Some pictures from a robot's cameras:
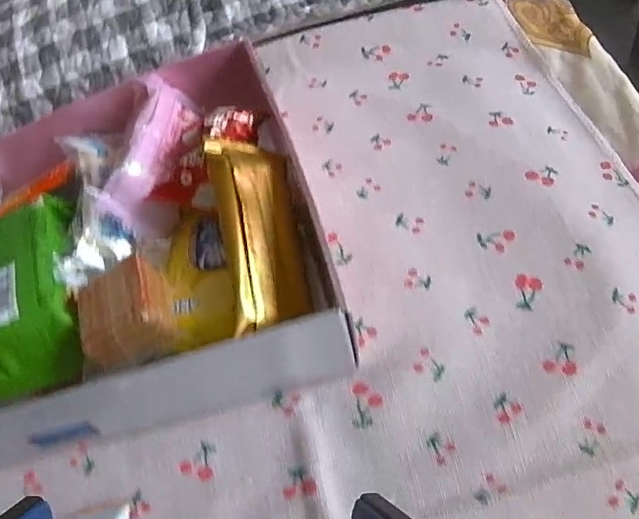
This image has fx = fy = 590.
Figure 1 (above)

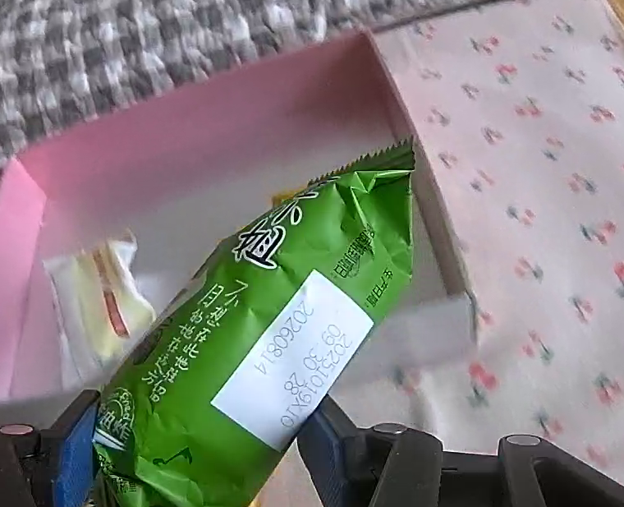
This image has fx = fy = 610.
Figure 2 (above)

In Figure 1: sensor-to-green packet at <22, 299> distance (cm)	22.9
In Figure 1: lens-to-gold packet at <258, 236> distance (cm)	23.5
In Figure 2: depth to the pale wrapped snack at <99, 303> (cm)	30.4
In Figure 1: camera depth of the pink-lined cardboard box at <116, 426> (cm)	22.0
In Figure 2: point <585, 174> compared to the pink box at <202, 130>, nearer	point <585, 174>
